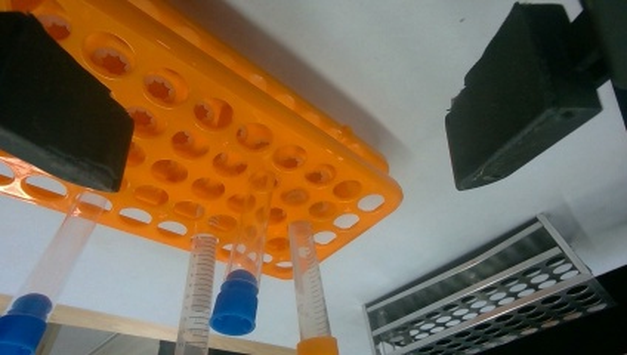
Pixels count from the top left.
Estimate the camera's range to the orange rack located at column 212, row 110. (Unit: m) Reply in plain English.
Estimated at 0.151 m.

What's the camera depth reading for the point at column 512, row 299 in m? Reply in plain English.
Roughly 0.349 m from the viewpoint.

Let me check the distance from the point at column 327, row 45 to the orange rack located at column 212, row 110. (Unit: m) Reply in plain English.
I'd say 0.076 m.

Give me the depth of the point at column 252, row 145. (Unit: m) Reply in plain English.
About 0.165 m from the camera.

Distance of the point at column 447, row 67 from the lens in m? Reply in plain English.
That's 0.199 m.

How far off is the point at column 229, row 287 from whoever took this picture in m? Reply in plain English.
It's 0.119 m away.

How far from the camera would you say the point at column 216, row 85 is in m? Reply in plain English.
The camera is 0.137 m from the point at column 216, row 85.

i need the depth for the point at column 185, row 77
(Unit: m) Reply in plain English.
The camera is 0.133 m from the point at column 185, row 77.

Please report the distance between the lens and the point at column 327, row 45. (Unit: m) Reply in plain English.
About 0.180 m from the camera.

